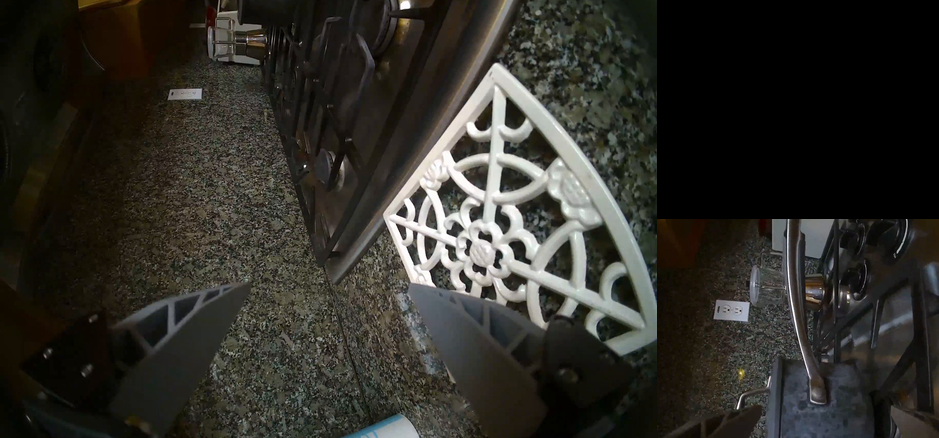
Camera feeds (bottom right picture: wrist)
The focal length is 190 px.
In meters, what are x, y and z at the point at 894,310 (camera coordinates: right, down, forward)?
(0.101, -0.022, 0.193)

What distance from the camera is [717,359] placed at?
24.53 inches

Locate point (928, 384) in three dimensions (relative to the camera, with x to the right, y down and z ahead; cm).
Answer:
(9.1, 3.8, 11.5)

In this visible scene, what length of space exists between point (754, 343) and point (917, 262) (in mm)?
571

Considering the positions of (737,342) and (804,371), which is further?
(737,342)

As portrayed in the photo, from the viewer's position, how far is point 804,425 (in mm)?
162

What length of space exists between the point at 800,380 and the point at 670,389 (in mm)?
582

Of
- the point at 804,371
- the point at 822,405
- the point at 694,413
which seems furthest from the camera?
the point at 694,413

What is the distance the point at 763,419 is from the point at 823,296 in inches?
16.84

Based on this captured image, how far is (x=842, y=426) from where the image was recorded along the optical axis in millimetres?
163

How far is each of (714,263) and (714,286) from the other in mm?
92

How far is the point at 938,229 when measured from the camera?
13.9 centimetres

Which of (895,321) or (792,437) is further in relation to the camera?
(895,321)

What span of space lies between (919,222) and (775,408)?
22.1cm

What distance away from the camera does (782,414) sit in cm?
16.6

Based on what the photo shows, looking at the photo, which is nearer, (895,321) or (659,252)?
(895,321)

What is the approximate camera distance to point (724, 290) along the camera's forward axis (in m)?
0.69

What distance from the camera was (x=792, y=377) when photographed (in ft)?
0.63

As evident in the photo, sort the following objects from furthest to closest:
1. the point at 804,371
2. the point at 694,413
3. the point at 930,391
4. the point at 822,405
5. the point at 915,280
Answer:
1. the point at 694,413
2. the point at 804,371
3. the point at 822,405
4. the point at 915,280
5. the point at 930,391

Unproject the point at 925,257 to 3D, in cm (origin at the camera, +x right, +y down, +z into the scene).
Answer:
(11.0, -6.5, 15.3)

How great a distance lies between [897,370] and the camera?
16.2 cm

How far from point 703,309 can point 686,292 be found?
0.09 meters

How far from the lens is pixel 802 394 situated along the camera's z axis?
17.8 cm
